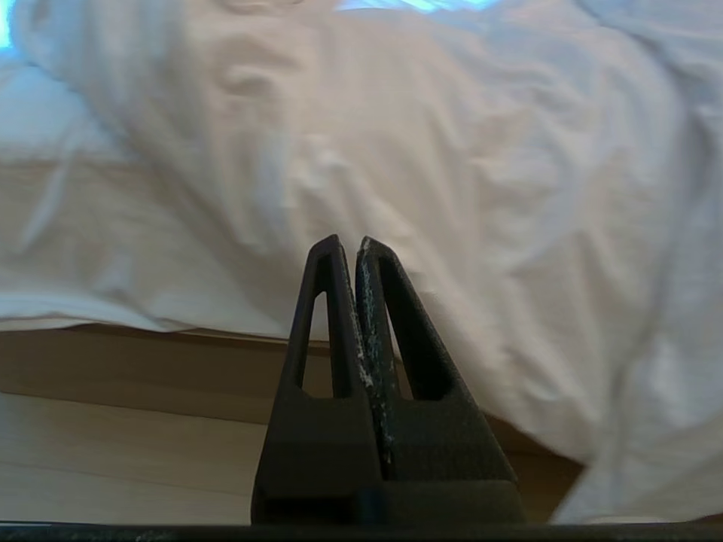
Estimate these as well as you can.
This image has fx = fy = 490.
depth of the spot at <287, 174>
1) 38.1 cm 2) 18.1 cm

1

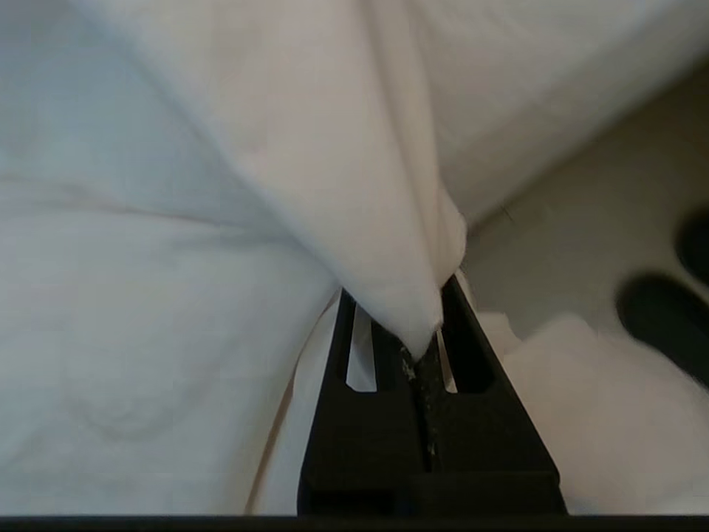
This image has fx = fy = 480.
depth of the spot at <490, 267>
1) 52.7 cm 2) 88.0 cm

2

